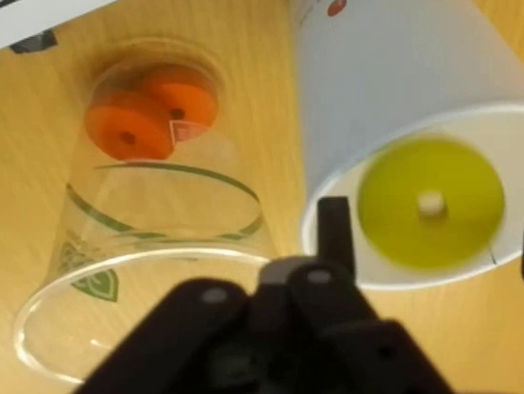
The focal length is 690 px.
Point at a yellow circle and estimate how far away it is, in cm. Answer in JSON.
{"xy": [393, 222], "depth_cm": 18.5}
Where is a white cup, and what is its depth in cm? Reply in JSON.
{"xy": [393, 47], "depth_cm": 19.2}
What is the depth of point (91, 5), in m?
0.23
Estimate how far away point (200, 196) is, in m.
0.22
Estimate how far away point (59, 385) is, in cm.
48.8
